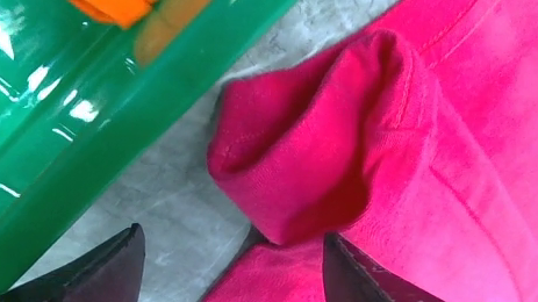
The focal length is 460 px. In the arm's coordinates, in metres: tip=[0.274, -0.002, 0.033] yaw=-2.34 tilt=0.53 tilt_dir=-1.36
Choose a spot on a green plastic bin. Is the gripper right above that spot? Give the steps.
Green plastic bin: pixel (18, 102)
Going straight down, the gripper lands at: (214, 206)
Gap right in the picture: about -0.059 m
Gap up in the picture: about 0.045 m
Picture right, in the arm's axes = (cos(yaw), sin(yaw)) = (cos(-2.34), sin(-2.34)) = (-0.696, -0.718)
Picture up, in the arm's axes = (-sin(yaw), cos(yaw)) = (0.718, -0.696)
Move = gap right * picture right + gap up * picture up = -0.059 * (-0.696, -0.718) + 0.045 * (0.718, -0.696) = (0.073, 0.011) m
Goal = tip + move = (0.274, -0.002) + (0.073, 0.011) = (0.347, 0.009) m
Length of the move = sqrt(0.073^2 + 0.011^2) = 0.074 m
Lined up (within 0.02 m)? 0.074 >= 0.02, so no
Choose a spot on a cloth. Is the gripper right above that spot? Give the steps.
Cloth: pixel (450, 137)
Going straight down, the gripper lands at: (214, 206)
Gap right in the picture: about 0.096 m
Gap up in the picture: about 0.019 m
Picture right, in the arm's axes = (cos(yaw), sin(yaw)) = (cos(-2.34), sin(-2.34)) = (-0.696, -0.718)
Picture up, in the arm's axes = (-sin(yaw), cos(yaw)) = (0.718, -0.696)
Move = gap right * picture right + gap up * picture up = 0.096 * (-0.696, -0.718) + 0.019 * (0.718, -0.696) = (-0.053, -0.082) m
Goal = tip + move = (0.274, -0.002) + (-0.053, -0.082) = (0.221, -0.084) m
Length of the move = sqrt((-0.053)^2 + (-0.082)^2) = 0.098 m
Lined up (within 0.02 m)? 0.098 >= 0.02, so no
